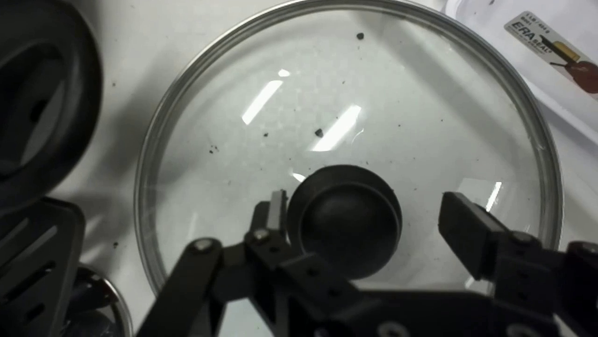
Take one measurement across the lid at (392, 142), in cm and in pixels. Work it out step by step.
True size ≈ 23.6 cm
Edges: (143, 146), (552, 141)
Size in the image = √((552 - 143)² + (146 - 141)²) = 409 px
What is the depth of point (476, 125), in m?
0.23
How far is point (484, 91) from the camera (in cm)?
23.3
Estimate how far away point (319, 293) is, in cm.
8.6
